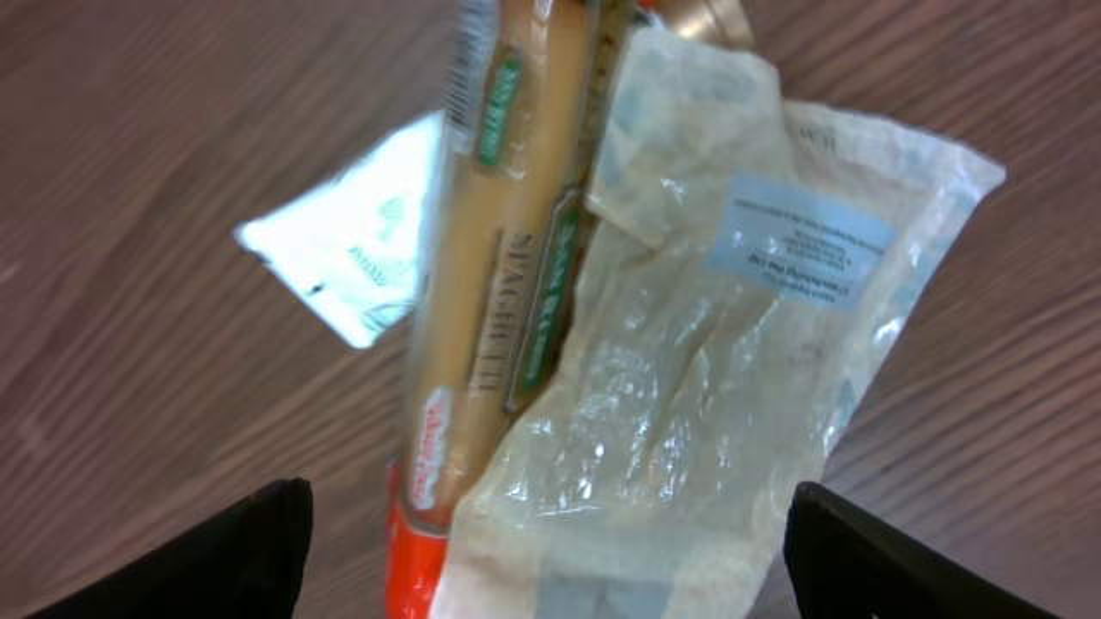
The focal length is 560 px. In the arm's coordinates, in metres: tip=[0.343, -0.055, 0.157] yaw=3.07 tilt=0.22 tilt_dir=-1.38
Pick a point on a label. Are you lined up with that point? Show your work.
Label: pixel (797, 241)
Where the gripper would land: (563, 346)
Error right in the picture ≈ 0.076 m
Error up in the picture ≈ 0.037 m
Picture right, in the arm's axes = (cos(yaw), sin(yaw)) = (cos(3.07), sin(3.07)) = (-0.997, 0.072)
Picture up, in the arm's axes = (-sin(yaw), cos(yaw)) = (-0.072, -0.997)
Move = error right · picture right + error up · picture up = 0.076 · (-0.997, 0.072) + 0.037 · (-0.072, -0.997) = (-0.078, -0.031) m
Goal = tip + move = (0.343, -0.055) + (-0.078, -0.031) = (0.265, -0.086) m
Distance to move = √((-0.078)² + (-0.031)²) = 0.084 m
Lined up (within 0.02 m)? 0.084 ≥ 0.02, so no
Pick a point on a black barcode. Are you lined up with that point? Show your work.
Black barcode: pixel (475, 28)
Where the gripper would land: (563, 346)
Error right in the picture ≈ -0.024 m
Error up in the picture ≈ 0.096 m
Picture right, in the arm's axes = (cos(yaw), sin(yaw)) = (cos(3.07), sin(3.07)) = (-0.997, 0.072)
Picture up, in the arm's axes = (-sin(yaw), cos(yaw)) = (-0.072, -0.997)
Move = error right · picture right + error up · picture up = -0.024 · (-0.997, 0.072) + 0.096 · (-0.072, -0.997) = (0.017, -0.097) m
Goal = tip + move = (0.343, -0.055) + (0.017, -0.097) = (0.360, -0.152) m
Distance to move = √(0.017² + (-0.097)²) = 0.098 m
Lined up (within 0.02 m)? 0.098 ≥ 0.02, so no
